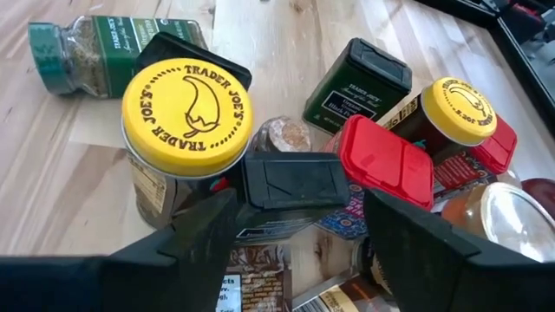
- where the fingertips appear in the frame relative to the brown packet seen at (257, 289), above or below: above
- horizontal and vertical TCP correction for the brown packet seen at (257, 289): 2.3 cm left; 8.6 cm down
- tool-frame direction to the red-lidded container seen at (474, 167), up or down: down
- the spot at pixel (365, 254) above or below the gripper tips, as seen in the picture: below
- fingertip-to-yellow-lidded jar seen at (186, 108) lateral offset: 4.4 cm left
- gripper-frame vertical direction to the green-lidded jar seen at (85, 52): up
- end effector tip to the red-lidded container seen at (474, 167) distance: 18.0 cm
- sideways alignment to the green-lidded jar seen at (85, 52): 13.1 cm left
